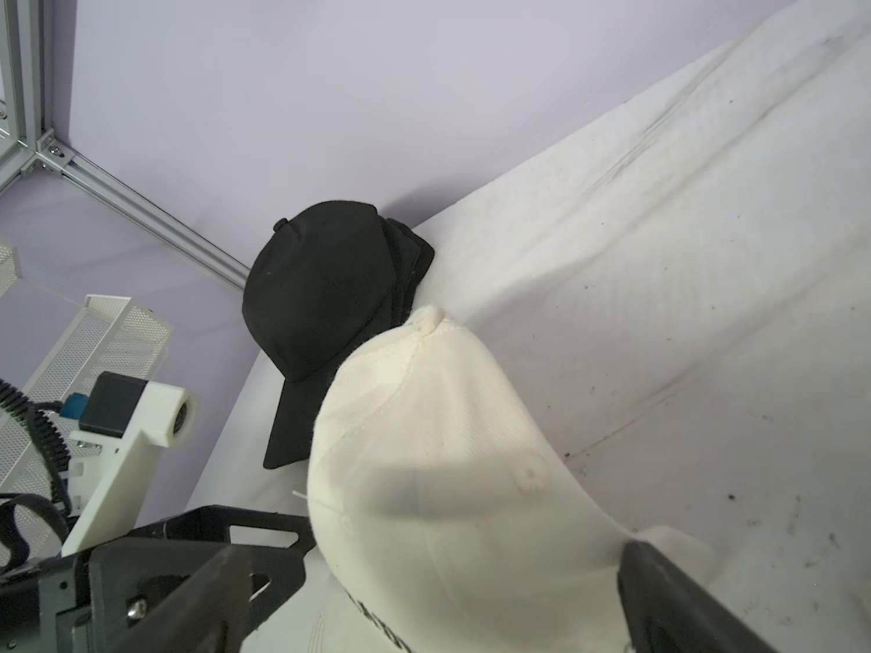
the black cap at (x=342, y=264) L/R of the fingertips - left
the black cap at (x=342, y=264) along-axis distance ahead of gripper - 9.9 in
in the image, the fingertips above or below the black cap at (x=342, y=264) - below
